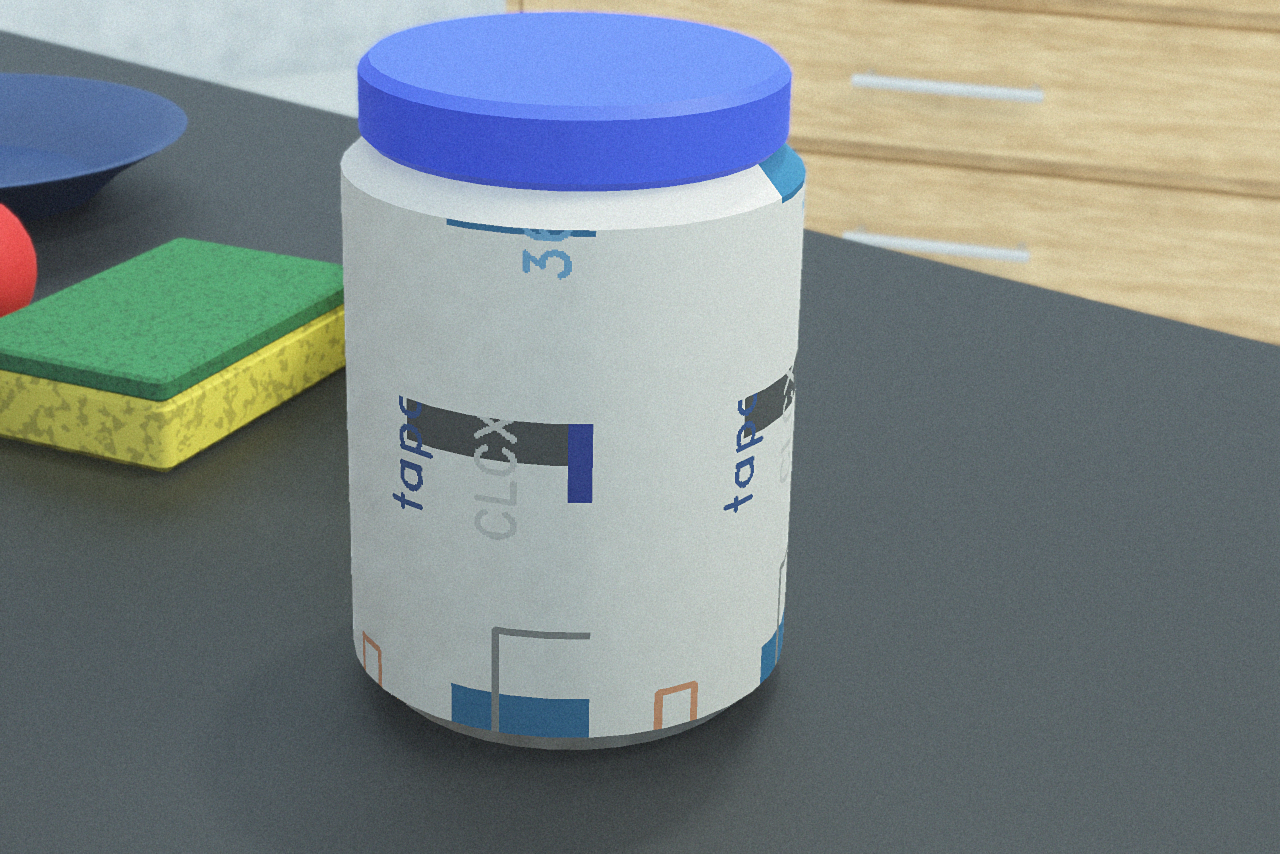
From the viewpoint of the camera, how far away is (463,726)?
1.424 ft

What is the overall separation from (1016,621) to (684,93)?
0.498 feet

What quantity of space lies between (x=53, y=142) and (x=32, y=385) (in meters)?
0.264

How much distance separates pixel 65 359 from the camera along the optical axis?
554 millimetres

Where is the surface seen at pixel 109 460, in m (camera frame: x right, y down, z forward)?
(-0.127, 0.008, 0.560)

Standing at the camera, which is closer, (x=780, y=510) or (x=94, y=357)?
(x=780, y=510)

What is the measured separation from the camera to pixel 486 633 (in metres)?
0.423

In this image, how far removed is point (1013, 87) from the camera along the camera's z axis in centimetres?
198.2

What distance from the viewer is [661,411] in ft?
1.339

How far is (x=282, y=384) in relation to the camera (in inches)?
23.28

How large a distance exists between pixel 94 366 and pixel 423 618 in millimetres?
158

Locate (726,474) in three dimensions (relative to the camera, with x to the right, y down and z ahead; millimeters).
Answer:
(16, 9, 421)

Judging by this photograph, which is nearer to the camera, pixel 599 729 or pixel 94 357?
pixel 599 729

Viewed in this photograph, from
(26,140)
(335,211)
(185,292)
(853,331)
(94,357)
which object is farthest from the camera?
(26,140)

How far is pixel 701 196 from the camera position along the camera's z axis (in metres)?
0.401

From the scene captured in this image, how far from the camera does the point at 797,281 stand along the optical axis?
16.92 inches

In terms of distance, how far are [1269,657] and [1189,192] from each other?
5.099 feet
